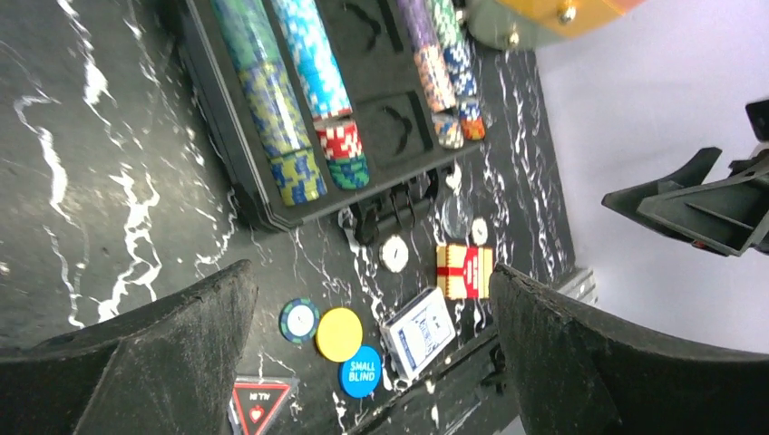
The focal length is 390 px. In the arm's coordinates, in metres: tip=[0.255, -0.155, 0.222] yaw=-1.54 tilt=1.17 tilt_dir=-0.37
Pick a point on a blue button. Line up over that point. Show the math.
Blue button: at (361, 367)
Going straight down, the gripper lands at: (191, 271)
Offset right in the picture: about 0.167 m
Offset up in the picture: about -0.095 m
Picture right, in the arm's axes = (cos(yaw), sin(yaw)) = (cos(-1.54), sin(-1.54)) = (0.031, -1.000)
Picture up, in the arm's axes = (-sin(yaw), cos(yaw)) = (1.000, 0.031)
Move = offset right * picture right + offset up * picture up = 0.167 * (0.031, -1.000) + (-0.095) * (1.000, 0.031) = (-0.090, -0.170) m
Goal = tip + move = (0.255, -0.155) + (-0.090, -0.170) = (0.165, -0.325) m
Distance to move = sqrt((-0.090)^2 + (-0.170)^2) = 0.192 m
Already lined up (within 0.02 m)? 0.192 >= 0.02, so no
